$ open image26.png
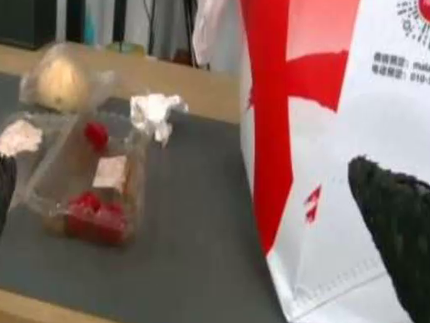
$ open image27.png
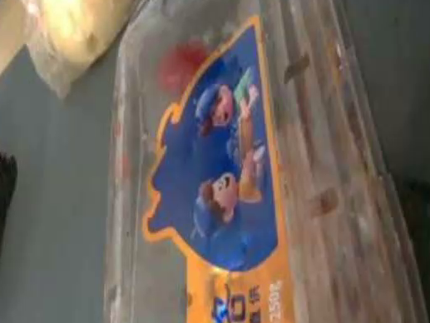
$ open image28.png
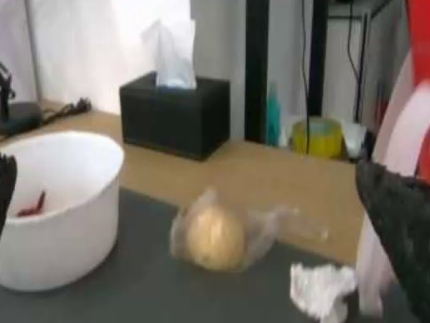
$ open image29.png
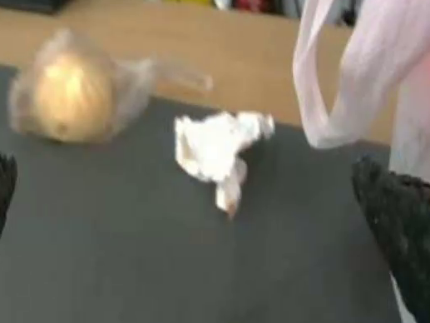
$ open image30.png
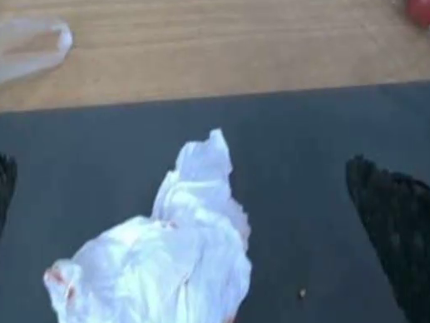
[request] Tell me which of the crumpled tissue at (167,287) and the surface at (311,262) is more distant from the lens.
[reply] The surface at (311,262).
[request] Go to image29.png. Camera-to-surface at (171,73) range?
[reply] 0.444 m.
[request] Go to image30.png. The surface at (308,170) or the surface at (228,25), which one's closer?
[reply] The surface at (308,170).
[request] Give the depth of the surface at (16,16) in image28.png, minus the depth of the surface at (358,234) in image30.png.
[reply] 0.892 m.
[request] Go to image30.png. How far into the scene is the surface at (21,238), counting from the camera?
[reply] 0.168 m.
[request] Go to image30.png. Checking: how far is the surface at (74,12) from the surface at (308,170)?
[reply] 0.155 m.
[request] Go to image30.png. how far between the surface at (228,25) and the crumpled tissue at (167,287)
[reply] 0.166 m.
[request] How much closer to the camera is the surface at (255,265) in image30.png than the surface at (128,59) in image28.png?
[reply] 0.799 m.
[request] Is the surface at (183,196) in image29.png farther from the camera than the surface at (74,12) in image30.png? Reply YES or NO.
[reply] YES.
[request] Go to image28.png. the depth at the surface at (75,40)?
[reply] 1.071 m.
